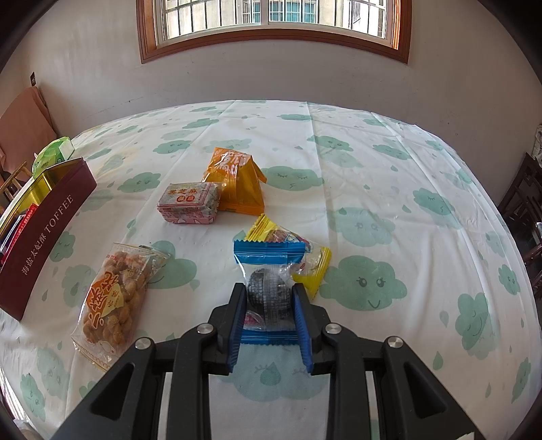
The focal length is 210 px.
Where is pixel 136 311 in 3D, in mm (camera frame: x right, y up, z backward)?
(-88, -52, -113)

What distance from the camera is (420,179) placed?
0.730 ft

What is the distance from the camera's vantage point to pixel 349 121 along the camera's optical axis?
0.35 meters

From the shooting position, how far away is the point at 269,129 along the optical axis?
303mm

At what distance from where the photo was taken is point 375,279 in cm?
13.5

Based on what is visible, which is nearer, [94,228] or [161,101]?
[94,228]

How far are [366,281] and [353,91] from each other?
113.9 centimetres

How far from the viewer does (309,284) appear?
5.00 inches

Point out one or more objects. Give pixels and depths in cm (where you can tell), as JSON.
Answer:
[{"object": "pink paper-wrapped sesame block", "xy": [190, 203], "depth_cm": 15.3}, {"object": "yellow-edged clear candy packet", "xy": [313, 264]}, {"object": "orange foil pouch", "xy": [235, 182], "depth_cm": 17.2}]

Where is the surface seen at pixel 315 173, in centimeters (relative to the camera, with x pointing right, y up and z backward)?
(5.3, 6.7, -21.8)

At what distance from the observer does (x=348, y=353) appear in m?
0.06

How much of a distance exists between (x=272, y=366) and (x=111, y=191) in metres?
0.27

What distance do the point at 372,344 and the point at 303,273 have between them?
0.07 m

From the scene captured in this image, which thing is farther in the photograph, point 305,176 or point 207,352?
point 305,176

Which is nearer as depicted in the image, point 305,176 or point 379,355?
point 379,355

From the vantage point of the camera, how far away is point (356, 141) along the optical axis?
0.28 m

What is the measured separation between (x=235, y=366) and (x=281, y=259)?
68 mm

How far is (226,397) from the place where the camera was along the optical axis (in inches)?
3.44
